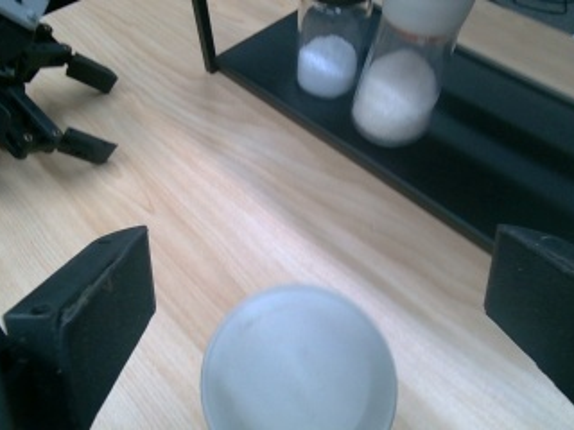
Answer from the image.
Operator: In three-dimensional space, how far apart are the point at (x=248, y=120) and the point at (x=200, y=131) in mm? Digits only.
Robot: 45
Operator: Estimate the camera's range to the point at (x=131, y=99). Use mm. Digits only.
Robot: 372
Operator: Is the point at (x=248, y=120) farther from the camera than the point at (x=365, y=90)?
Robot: Yes.
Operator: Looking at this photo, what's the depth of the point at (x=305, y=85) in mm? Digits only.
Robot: 357
